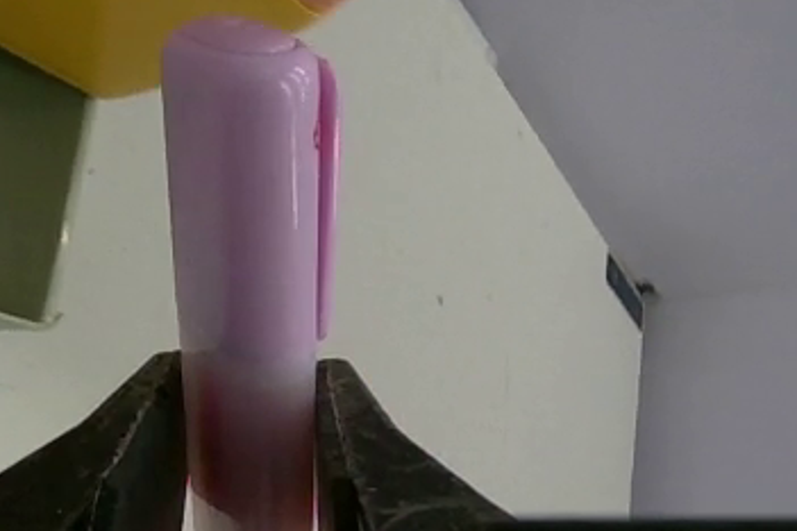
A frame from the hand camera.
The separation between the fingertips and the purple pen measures 6.0cm.
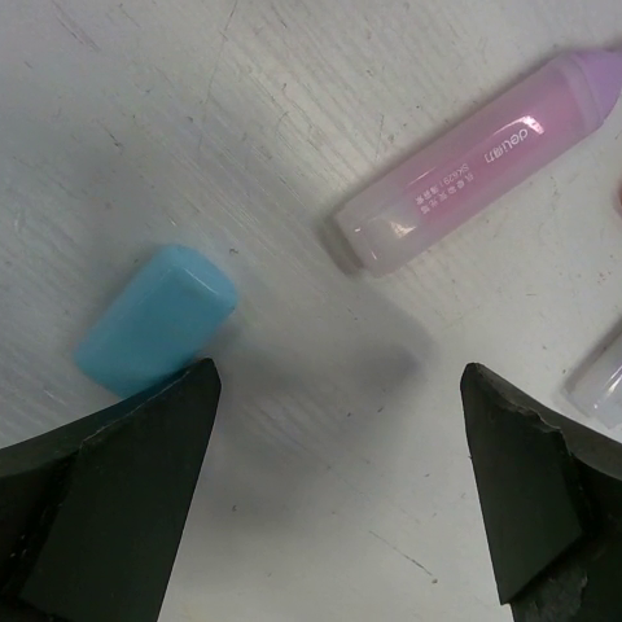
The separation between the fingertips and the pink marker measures 8.0cm.
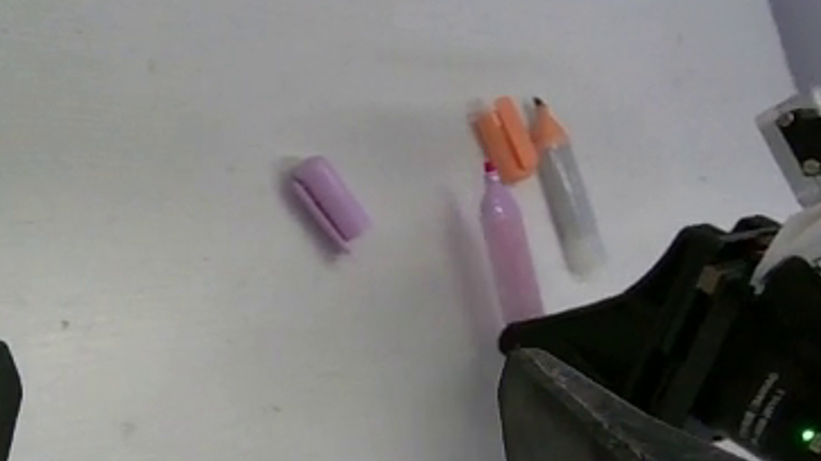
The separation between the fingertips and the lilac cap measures 24.5cm.
